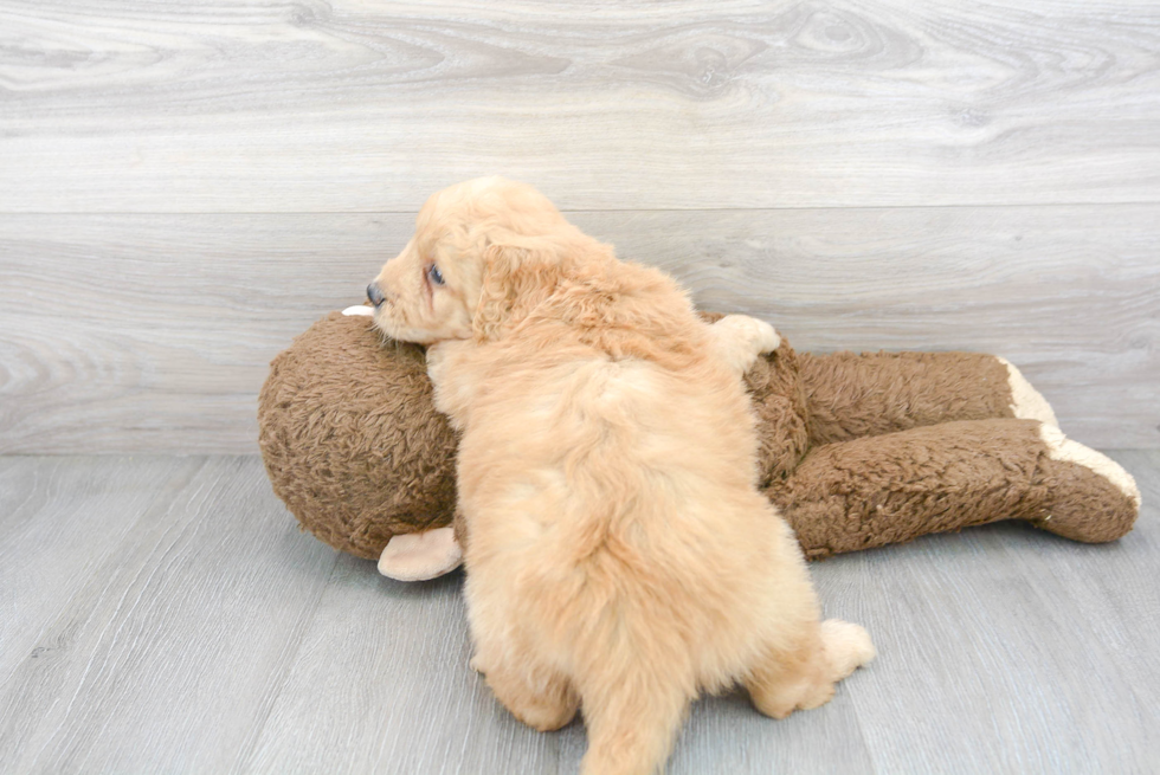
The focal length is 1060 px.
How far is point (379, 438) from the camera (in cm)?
62.4
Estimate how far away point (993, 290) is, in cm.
74.1
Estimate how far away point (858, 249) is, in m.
0.730
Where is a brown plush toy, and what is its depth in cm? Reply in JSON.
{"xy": [809, 449], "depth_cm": 70.8}
